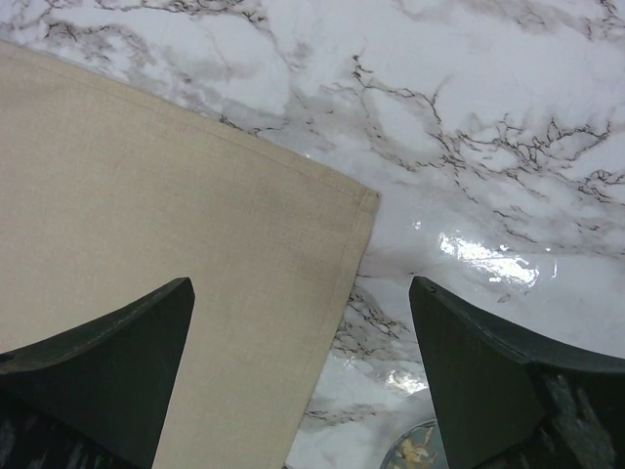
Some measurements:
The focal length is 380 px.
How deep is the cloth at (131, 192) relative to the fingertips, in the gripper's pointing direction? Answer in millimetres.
116 millimetres
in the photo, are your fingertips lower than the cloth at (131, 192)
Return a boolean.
true
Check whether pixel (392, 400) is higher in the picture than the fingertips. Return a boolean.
false
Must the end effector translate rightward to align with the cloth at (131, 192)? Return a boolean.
false
